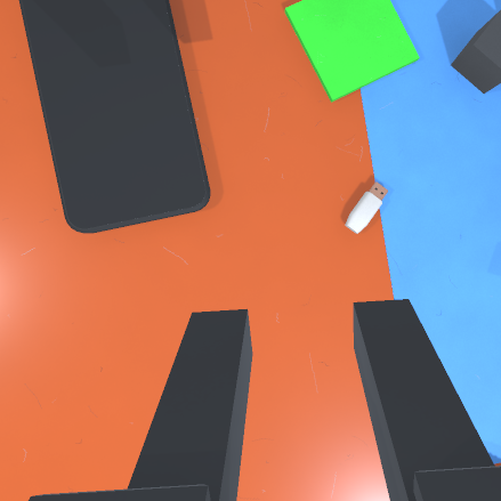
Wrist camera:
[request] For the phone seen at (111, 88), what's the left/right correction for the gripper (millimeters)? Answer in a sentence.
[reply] The off-center distance of the phone seen at (111, 88) from the gripper centerline is 87 mm to the left.
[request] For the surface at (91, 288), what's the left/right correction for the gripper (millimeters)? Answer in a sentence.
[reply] The off-center distance of the surface at (91, 288) from the gripper centerline is 98 mm to the left.
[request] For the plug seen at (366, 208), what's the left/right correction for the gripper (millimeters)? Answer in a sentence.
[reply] The off-center distance of the plug seen at (366, 208) from the gripper centerline is 37 mm to the right.
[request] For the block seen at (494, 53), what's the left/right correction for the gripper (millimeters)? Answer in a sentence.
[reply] The off-center distance of the block seen at (494, 53) from the gripper centerline is 99 mm to the right.
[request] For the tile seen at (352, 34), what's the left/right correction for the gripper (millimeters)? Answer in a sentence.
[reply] The off-center distance of the tile seen at (352, 34) from the gripper centerline is 31 mm to the right.
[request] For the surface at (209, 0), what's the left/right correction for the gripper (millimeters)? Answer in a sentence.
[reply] The off-center distance of the surface at (209, 0) from the gripper centerline is 42 mm to the left.
